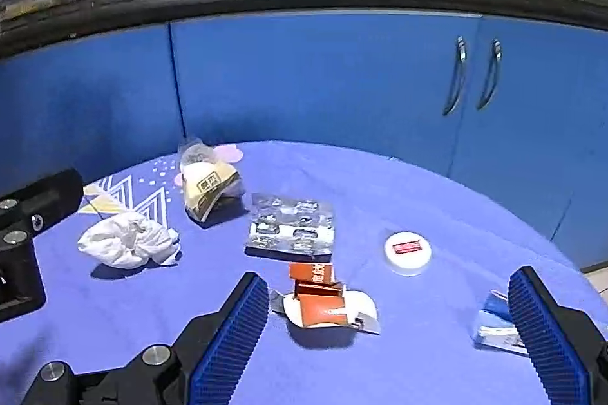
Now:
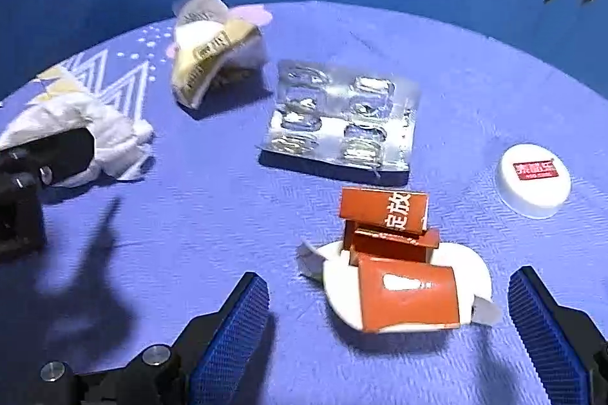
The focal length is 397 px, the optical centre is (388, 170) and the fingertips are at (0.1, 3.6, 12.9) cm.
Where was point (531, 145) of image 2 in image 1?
[405, 232]
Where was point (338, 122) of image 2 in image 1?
[289, 228]
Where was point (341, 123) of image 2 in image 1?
[291, 229]
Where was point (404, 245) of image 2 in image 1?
[324, 290]
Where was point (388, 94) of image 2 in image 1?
[316, 210]
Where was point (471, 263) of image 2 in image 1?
[364, 299]
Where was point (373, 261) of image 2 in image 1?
[308, 297]
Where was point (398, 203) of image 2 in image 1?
[318, 269]
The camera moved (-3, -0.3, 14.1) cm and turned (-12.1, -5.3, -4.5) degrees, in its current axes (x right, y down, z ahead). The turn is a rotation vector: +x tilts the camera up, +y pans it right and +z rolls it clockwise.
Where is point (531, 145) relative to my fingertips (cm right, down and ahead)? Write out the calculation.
Match in image 1: (405, 232)
Lens distortion: too large to triangulate
Depth by eye: about 19.8 cm
Right of the camera: about 7.5 cm
Down from the camera: about -1.3 cm
Offset = (right, down, depth) - fingertips = (7.5, -1.3, 19.8) - (0.1, 3.6, 12.9) = (7.4, -4.9, 6.9) cm
Is that point where the fingertips would close? no
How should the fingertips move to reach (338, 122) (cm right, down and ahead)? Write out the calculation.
Match in image 1: (289, 228)
Lens distortion: too large to triangulate
Depth by eye: about 19.7 cm
Right of the camera = (x - centre x) * depth / focal length = (338 - 388) * 19.7 / 397 = -2.5 cm
Down from the camera = (y - centre y) * depth / focal length = (122 - 170) * 19.7 / 397 = -2.4 cm
Offset = (right, down, depth) - fingertips = (-2.5, -2.4, 19.7) - (0.1, 3.6, 12.9) = (-2.6, -6.0, 6.8) cm
Is that point where the fingertips would close? no
